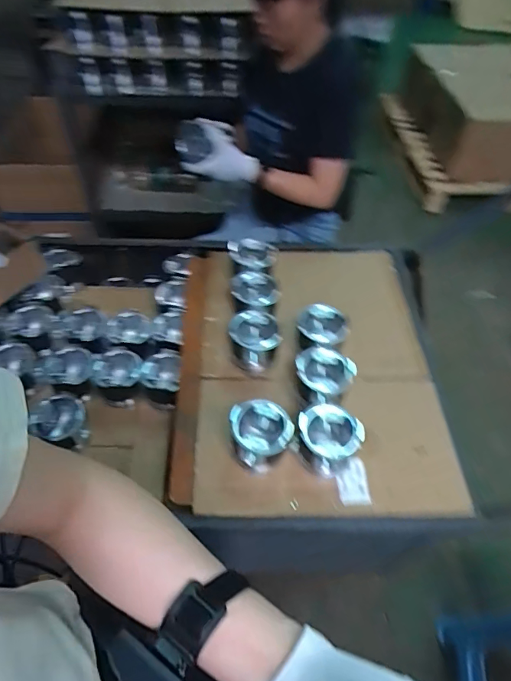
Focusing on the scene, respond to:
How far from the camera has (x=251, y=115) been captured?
1.220 metres

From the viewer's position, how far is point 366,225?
1531mm

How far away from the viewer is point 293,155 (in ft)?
4.327

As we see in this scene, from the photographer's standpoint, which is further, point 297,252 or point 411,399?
point 297,252

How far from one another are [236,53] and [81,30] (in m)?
0.445

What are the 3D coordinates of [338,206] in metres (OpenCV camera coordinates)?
(0.262, -0.421, 1.399)

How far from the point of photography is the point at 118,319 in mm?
1026

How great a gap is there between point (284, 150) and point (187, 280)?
0.482m

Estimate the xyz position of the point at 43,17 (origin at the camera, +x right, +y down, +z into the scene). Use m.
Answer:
(-0.688, -1.052, 1.444)

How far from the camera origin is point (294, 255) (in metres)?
1.177

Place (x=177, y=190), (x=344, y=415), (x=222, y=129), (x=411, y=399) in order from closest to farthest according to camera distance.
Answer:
(x=344, y=415) → (x=411, y=399) → (x=222, y=129) → (x=177, y=190)

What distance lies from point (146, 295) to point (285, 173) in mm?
500

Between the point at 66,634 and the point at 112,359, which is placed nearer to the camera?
the point at 66,634

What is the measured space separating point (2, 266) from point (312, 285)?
0.738 m

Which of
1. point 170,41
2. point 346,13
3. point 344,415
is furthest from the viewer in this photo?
point 346,13

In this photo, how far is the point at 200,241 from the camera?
1207mm

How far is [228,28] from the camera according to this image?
125.5 cm

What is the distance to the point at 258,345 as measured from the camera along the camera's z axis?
0.846 meters

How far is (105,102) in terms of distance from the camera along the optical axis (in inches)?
57.95

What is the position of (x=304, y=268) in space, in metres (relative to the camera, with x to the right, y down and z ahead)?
(0.129, -0.190, 1.181)

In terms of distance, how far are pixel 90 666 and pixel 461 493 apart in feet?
2.131

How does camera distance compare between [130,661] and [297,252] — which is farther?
[297,252]

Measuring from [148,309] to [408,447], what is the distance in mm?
757
